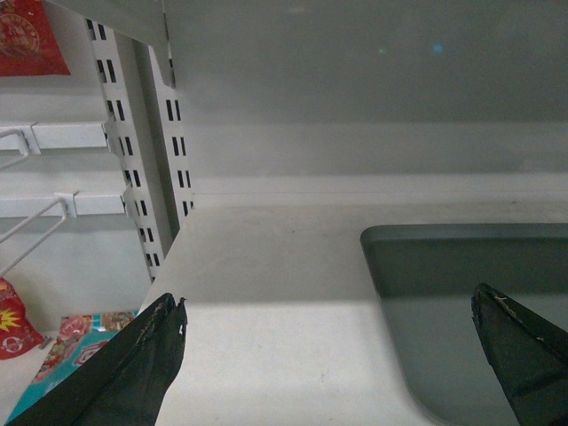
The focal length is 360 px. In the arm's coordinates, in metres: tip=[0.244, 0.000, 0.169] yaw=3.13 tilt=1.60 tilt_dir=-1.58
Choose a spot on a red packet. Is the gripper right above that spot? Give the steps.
Red packet: at (30, 52)
Where the gripper would land: below the picture
Gap right in the picture ≈ -0.275 m
Gap up in the picture ≈ 0.335 m
Picture right, in the arm's axes = (cos(yaw), sin(yaw)) = (cos(3.13), sin(3.13)) = (-1.000, 0.012)
Picture up, in the arm's axes = (-sin(yaw), cos(yaw)) = (-0.012, -1.000)
Move = gap right * picture right + gap up * picture up = -0.275 * (-1.000, 0.012) + 0.335 * (-0.012, -1.000) = (0.271, -0.338) m
Goal = tip + move = (0.244, 0.000) + (0.271, -0.338) = (0.515, -0.338) m
Distance to move = sqrt(0.271^2 + (-0.338)^2) = 0.433 m
Lined up (within 0.02 m)? 0.433 >= 0.02, so no
